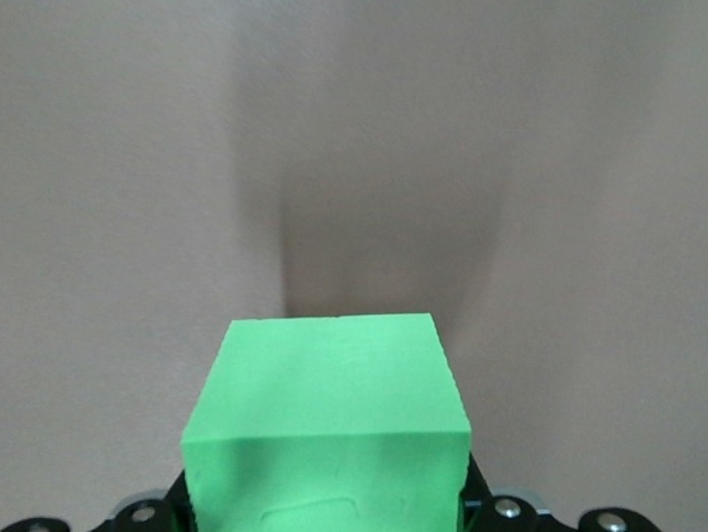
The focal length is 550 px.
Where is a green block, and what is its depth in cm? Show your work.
Location: (326, 443)
Edges: (184, 452), (468, 452)
Apparent size = 468 - 184 = 284 px
Physical size: about 5.7 cm
Depth = focal length * physical size / apparent size = 550 * 5.7 / 284 = 11.0 cm
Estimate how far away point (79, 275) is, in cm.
20.1
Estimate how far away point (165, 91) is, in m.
0.19
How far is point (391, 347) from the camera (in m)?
0.14
